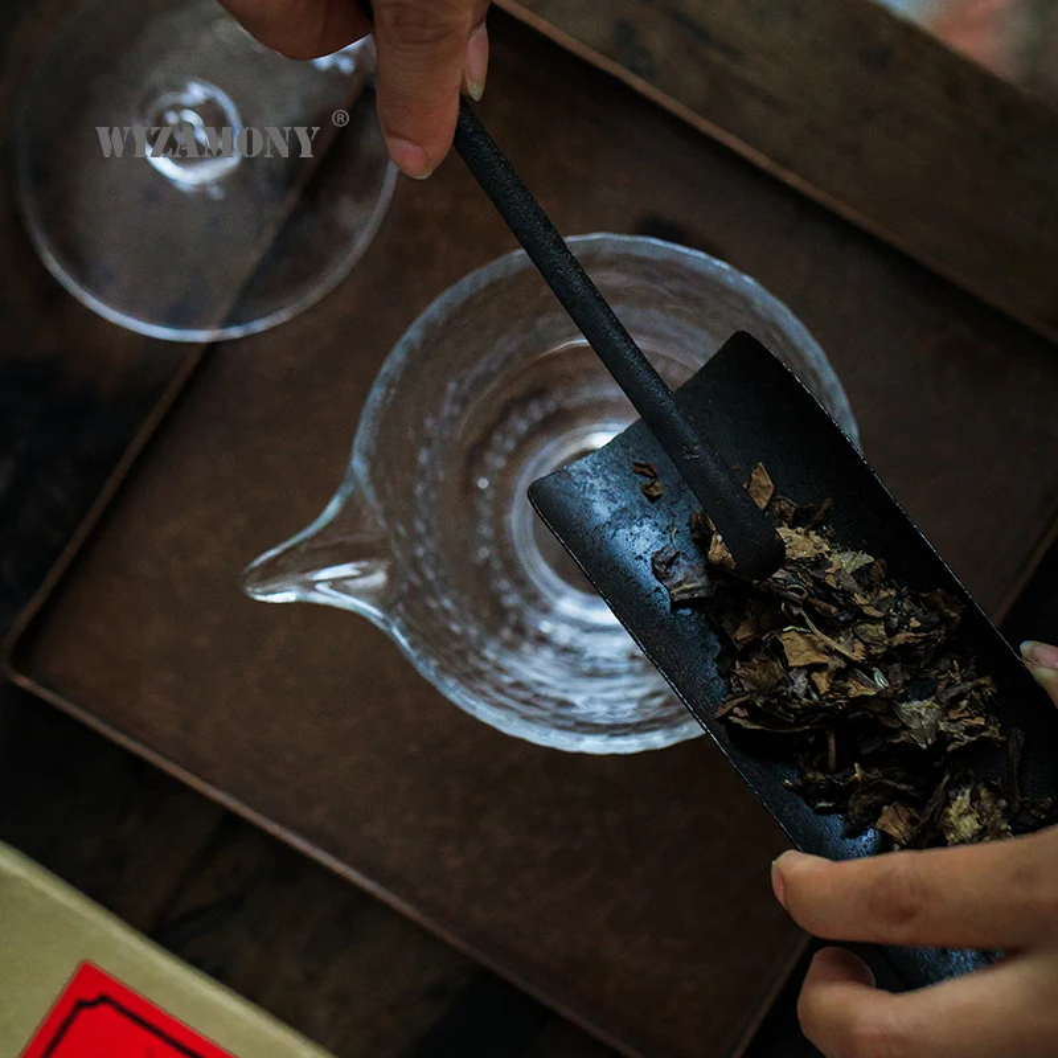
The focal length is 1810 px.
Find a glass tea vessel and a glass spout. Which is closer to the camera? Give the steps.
Glass tea vessel: pixel (476, 479), depth ≈ 38.0 cm
Glass spout: pixel (329, 562), depth ≈ 34.4 cm
Compare the depths: 34.4 < 38.0
Closer to the camera: glass spout
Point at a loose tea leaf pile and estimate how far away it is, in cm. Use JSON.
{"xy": [852, 679], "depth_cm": 31.0}
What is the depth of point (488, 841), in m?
0.372
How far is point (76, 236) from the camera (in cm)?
39.9
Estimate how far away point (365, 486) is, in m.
0.346
